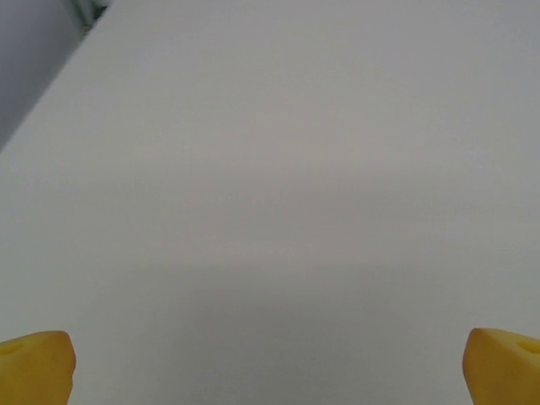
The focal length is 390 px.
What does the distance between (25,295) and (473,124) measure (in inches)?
12.32

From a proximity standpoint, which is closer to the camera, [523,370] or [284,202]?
[523,370]

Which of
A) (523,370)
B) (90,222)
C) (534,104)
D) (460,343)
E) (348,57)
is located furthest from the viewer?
(348,57)

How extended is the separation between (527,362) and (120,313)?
187 millimetres

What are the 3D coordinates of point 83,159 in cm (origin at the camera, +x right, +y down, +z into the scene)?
(-14.0, -3.2, 28.6)

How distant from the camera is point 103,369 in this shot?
0.615ft

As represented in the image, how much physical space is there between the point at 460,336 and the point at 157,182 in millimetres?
202

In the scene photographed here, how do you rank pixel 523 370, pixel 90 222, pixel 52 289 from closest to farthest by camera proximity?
pixel 523 370 → pixel 52 289 → pixel 90 222

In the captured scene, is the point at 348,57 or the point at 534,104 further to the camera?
the point at 348,57

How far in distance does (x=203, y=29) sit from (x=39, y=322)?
1.049 feet

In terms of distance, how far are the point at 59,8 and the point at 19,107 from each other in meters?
0.139

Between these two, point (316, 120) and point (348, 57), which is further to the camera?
point (348, 57)

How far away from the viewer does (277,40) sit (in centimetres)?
37.6

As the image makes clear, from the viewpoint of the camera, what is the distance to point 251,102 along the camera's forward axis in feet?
1.039

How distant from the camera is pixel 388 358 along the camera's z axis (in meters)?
0.184

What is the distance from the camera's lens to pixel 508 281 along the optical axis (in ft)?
0.672

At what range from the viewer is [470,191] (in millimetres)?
244

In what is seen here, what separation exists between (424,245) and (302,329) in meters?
0.085

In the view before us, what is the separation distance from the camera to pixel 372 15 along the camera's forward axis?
15.52 inches

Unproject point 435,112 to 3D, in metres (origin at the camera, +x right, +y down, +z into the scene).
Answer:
(0.122, -0.066, 0.293)

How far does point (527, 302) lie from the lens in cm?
19.7

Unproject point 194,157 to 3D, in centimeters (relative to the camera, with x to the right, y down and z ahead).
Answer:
(-5.5, -3.3, 28.0)

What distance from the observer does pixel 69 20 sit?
46.8 cm
